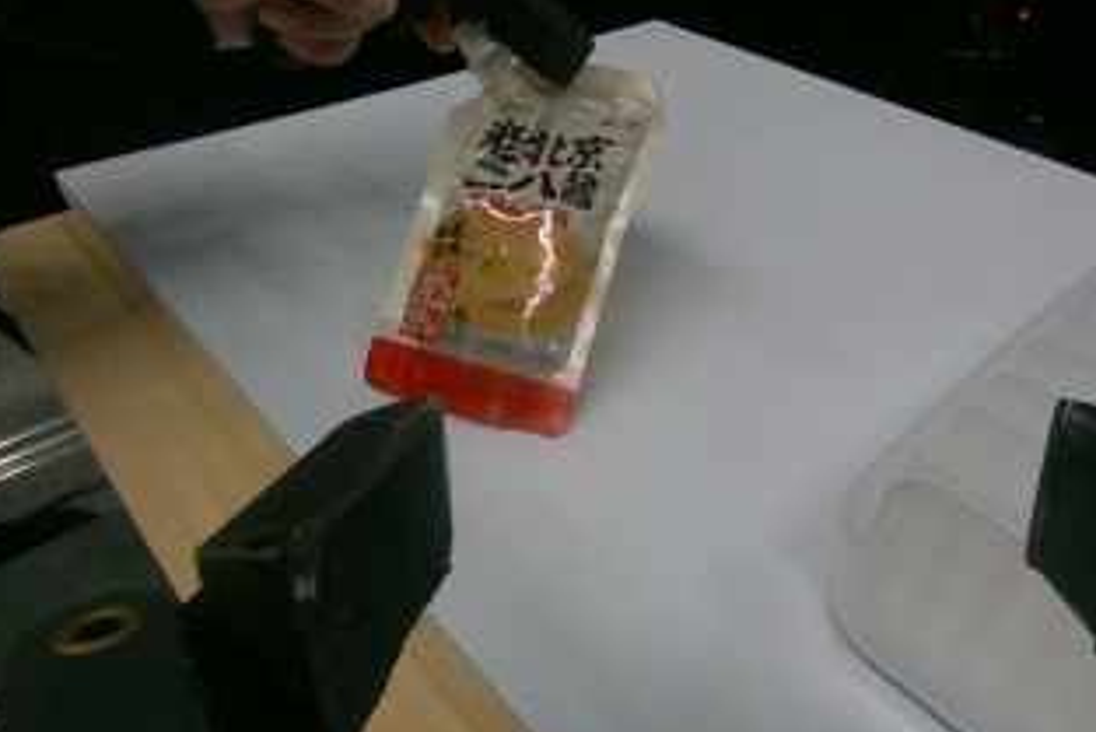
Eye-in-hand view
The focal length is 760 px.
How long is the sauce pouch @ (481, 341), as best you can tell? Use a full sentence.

The longest visible dimension of the sauce pouch @ (481, 341) is 14.7 cm.

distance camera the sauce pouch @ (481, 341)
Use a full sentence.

Measured from the camera, the sauce pouch @ (481, 341) is 31.8 cm away.

